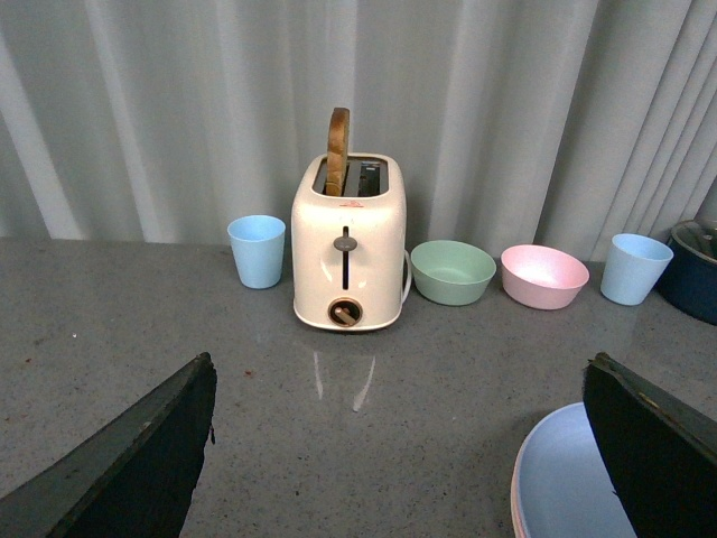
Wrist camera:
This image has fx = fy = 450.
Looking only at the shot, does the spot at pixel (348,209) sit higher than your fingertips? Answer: yes
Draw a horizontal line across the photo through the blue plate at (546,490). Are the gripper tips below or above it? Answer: above
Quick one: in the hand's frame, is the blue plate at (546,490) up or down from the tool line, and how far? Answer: down 10.4in
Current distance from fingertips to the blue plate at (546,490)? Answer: approx. 13.2in
